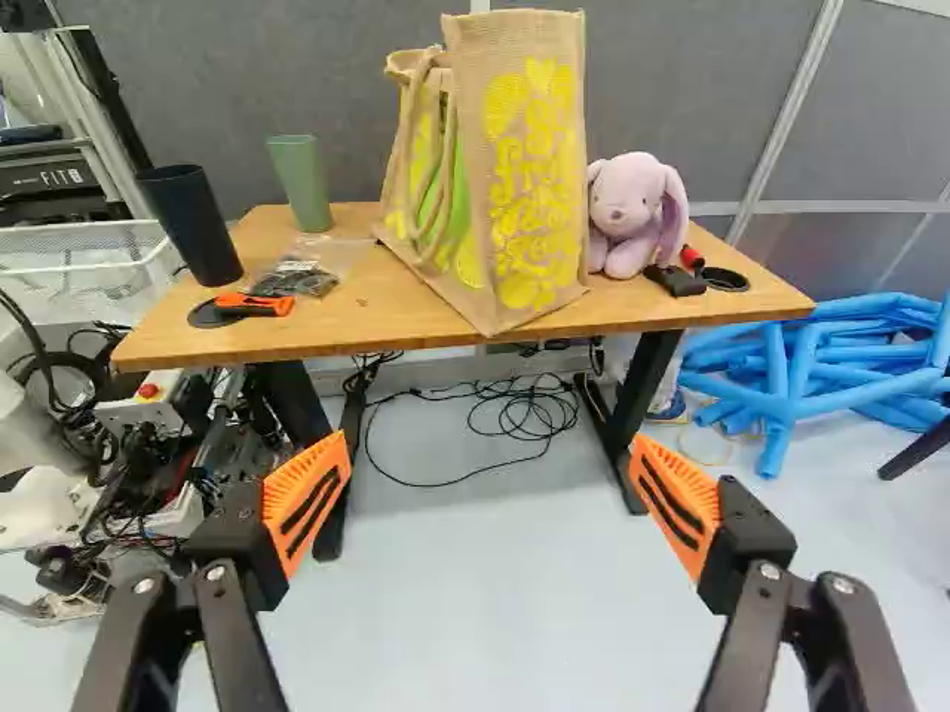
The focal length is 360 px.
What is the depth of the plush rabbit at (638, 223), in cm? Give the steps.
Real size ≈ 18.7 cm
Edges: (638, 152), (638, 273)
Apparent size = 273 - 152 = 121 px
Depth = focal length · real size / apparent size = 360 · 18.7 / 121 = 55.6 cm
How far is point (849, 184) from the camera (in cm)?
120.3
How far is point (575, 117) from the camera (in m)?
0.428
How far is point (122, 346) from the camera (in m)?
0.462
